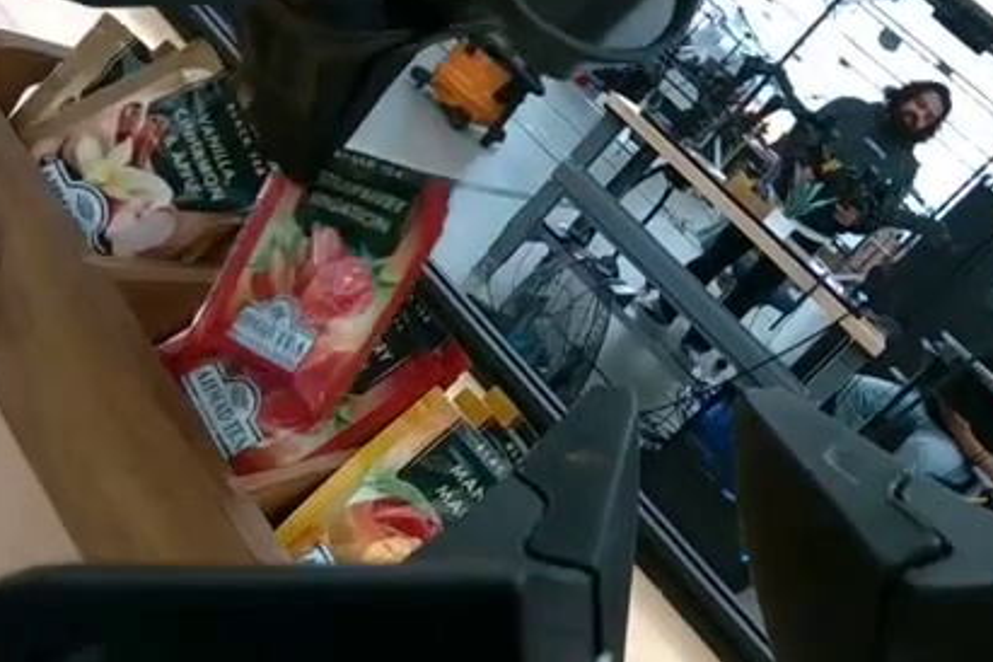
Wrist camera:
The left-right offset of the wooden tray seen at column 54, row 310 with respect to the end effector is 0.157 metres left.
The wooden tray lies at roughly 0.203 metres from the camera.
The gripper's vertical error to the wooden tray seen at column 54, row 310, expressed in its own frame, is 0.026 metres down.
